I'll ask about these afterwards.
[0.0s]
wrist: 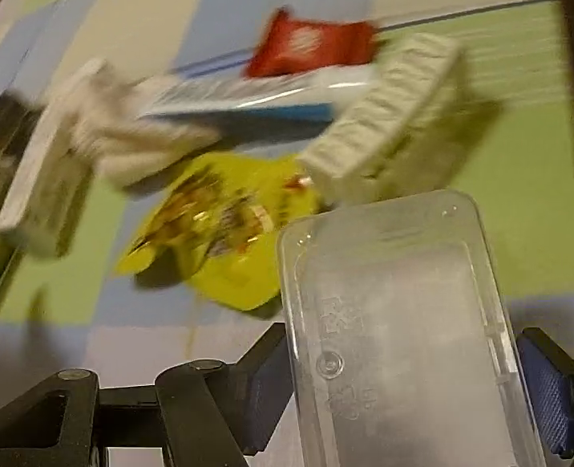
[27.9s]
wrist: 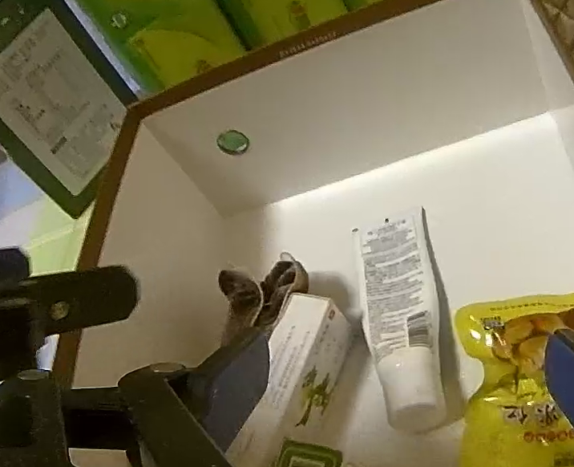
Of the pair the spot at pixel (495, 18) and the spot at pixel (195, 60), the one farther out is the spot at pixel (195, 60).
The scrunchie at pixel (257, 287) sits 0.328 m from the camera.
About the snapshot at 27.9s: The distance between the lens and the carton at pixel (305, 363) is 0.292 m.
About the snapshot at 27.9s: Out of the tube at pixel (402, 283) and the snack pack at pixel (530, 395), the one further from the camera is the tube.
